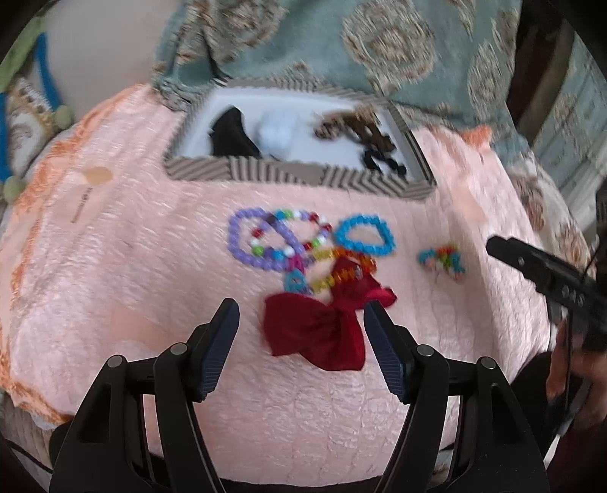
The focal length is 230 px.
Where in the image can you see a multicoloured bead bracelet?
(304, 231)

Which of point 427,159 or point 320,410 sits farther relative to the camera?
point 427,159

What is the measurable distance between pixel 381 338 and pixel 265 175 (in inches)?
8.12

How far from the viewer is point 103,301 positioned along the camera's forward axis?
5.63 inches

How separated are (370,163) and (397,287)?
0.17 metres

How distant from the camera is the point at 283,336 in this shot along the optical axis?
0.16 m

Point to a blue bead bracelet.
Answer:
[364, 239]

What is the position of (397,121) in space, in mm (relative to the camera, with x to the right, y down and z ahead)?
(168, -220, 338)

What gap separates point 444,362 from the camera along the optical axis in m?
0.06

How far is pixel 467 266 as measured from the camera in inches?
8.86

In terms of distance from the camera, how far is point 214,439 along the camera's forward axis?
124mm

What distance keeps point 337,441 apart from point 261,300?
0.13 metres

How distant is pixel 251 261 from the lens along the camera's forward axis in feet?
0.65

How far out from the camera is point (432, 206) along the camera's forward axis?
27.5cm

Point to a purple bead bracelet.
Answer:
(258, 243)

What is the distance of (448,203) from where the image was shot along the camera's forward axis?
26.9 centimetres

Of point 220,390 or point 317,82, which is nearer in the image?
point 220,390

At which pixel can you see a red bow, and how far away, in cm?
(321, 328), 16.0 cm

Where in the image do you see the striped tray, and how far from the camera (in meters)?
(296, 175), 0.243 meters

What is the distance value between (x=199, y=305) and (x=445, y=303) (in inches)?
9.10

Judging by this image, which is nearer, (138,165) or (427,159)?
(138,165)

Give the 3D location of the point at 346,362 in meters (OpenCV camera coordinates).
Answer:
(0.031, 0.076, 0.142)
